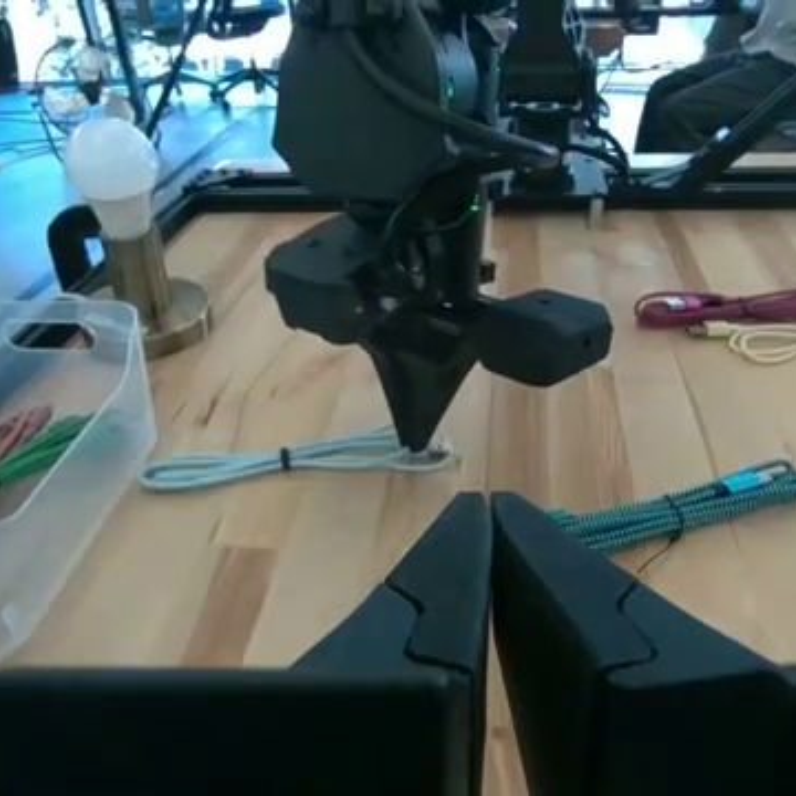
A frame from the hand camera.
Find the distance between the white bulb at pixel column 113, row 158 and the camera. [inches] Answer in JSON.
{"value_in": 18.1}
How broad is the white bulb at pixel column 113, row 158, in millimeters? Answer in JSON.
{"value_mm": 53}
